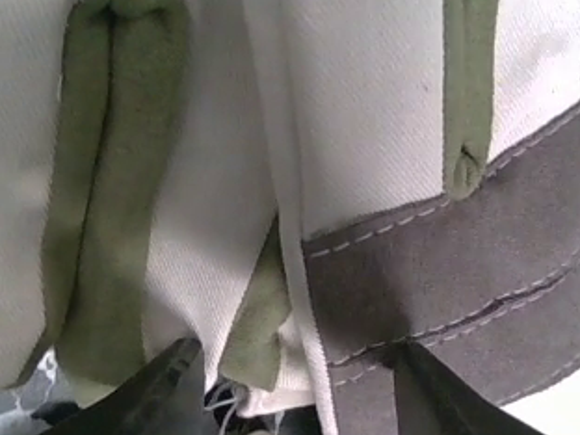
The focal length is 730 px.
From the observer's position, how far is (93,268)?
0.124 m

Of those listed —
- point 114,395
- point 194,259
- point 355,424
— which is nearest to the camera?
point 114,395

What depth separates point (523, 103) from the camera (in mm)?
126

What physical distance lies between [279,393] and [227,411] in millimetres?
16

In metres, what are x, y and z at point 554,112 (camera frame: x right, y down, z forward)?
(0.048, -0.019, 0.133)

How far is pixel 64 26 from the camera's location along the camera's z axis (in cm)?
10.4

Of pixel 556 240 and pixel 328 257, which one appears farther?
pixel 556 240

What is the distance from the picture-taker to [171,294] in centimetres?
13.1

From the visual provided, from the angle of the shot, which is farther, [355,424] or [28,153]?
[355,424]

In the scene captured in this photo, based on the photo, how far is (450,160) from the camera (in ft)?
0.392

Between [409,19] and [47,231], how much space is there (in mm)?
65

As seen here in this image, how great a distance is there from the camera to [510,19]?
0.369 ft

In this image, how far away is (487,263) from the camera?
0.142m

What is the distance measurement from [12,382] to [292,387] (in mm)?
59

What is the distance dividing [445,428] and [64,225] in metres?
0.068

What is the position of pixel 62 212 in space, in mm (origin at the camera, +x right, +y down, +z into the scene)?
(-37, -1, 119)

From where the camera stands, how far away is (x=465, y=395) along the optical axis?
0.108 metres

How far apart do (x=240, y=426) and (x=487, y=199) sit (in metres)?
0.086

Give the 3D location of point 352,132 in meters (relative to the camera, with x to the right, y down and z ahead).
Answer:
(0.009, -0.012, 0.110)

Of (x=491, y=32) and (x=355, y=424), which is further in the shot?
(x=355, y=424)

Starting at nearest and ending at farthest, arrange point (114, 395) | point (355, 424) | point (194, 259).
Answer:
point (114, 395), point (194, 259), point (355, 424)

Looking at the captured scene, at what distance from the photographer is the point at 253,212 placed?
13.0cm
